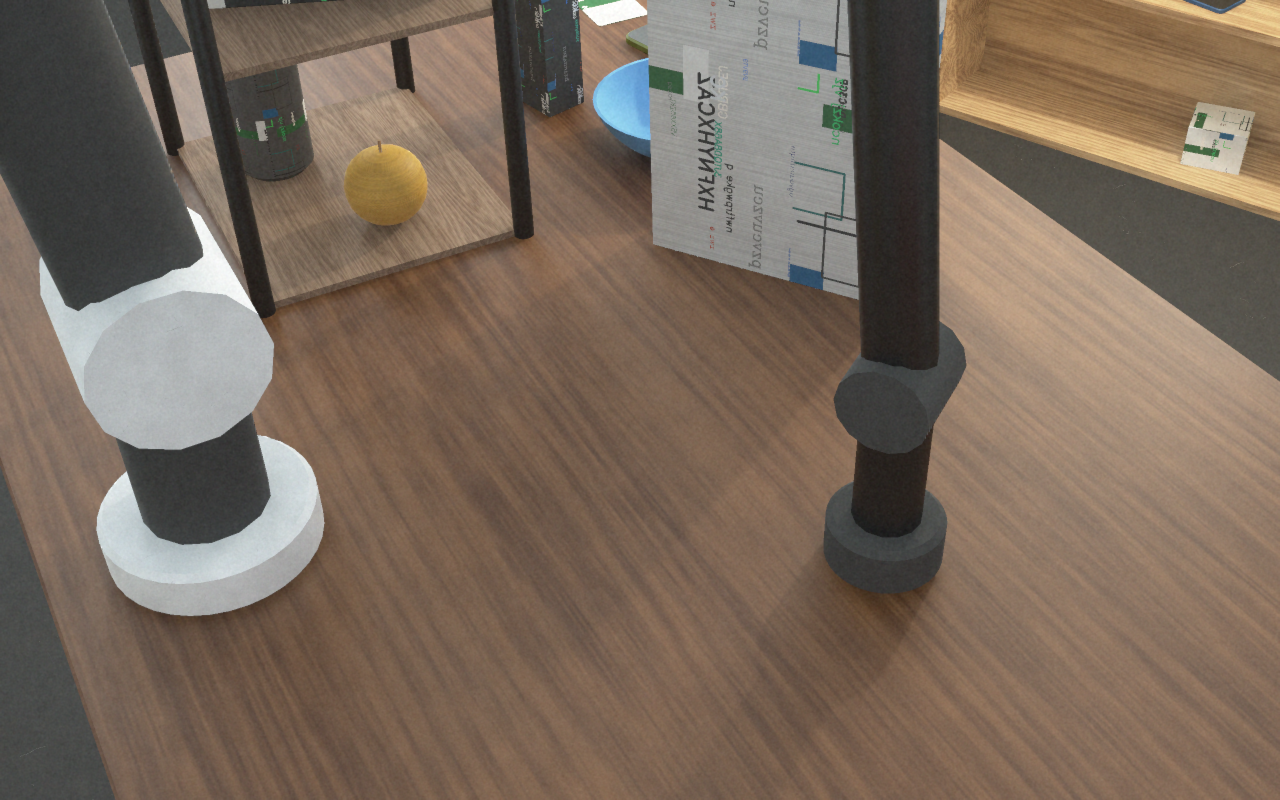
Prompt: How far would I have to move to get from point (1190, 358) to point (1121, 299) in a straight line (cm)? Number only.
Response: 7.6

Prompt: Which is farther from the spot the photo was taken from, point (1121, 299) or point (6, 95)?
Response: point (1121, 299)

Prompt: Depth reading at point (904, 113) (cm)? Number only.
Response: 71.9

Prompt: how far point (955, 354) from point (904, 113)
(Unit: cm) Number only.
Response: 16.6

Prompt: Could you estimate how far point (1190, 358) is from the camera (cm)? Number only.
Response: 106.0

